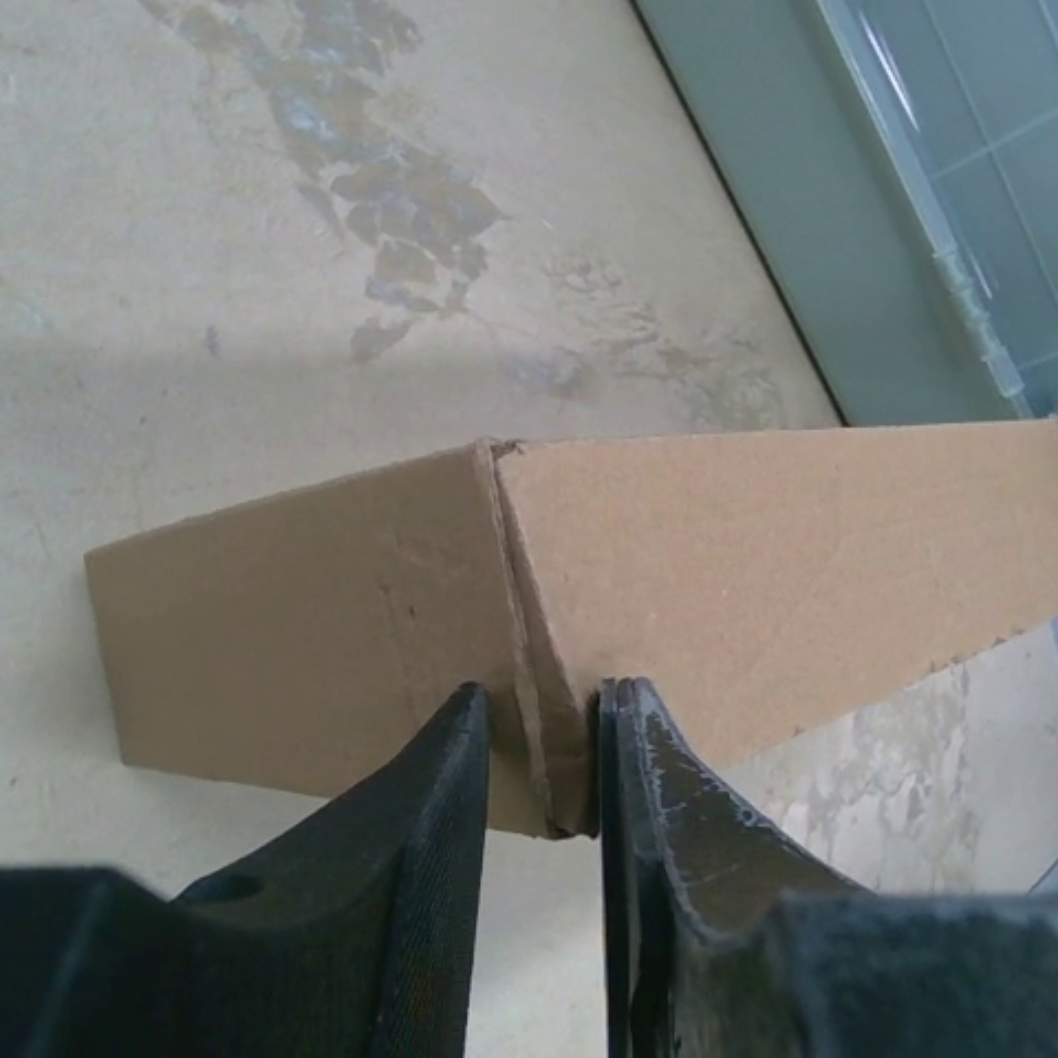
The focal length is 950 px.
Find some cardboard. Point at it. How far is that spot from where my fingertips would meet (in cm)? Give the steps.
Where the fingertips would meet: at (558, 693), depth ≈ 14.8 cm
Cardboard: at (779, 567), depth ≈ 18.3 cm
Forward = object depth − fingertip depth = 18.3 − 14.8 = 3.5 cm
Right of the fingertips ≈ 4.1 cm
Down from the fingertips ≈ -1.8 cm
Total distance = √(forward² + right² + down²) = √(3.5² + 4.1² + (-1.8)²) = 5.7 cm
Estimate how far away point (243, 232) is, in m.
0.331
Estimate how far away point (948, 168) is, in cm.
47.7
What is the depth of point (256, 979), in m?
0.049
